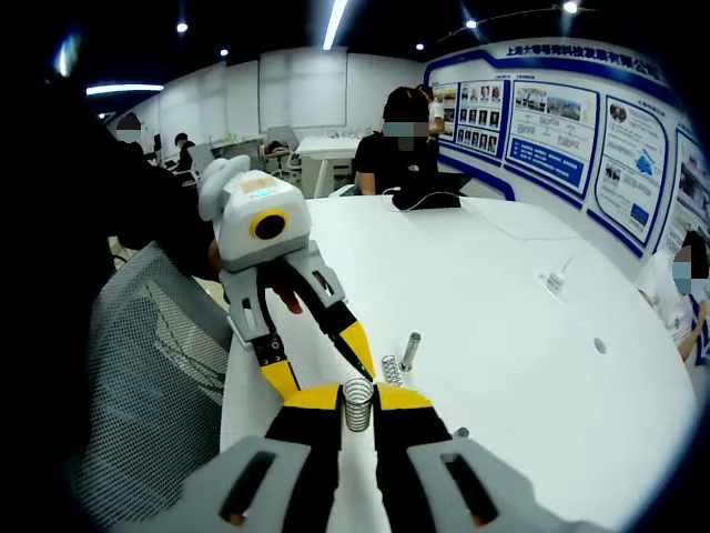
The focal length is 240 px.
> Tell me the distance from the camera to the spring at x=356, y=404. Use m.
approx. 0.11 m
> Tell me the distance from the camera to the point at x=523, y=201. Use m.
approx. 2.08 m
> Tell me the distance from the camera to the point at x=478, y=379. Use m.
approx. 0.23 m
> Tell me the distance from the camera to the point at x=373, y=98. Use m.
approx. 3.55 m
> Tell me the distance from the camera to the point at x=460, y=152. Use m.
approx. 3.01 m
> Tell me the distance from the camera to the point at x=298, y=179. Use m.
approx. 3.66 m
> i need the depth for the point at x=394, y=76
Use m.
approx. 3.30 m
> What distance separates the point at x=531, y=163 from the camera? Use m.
approx. 1.77 m
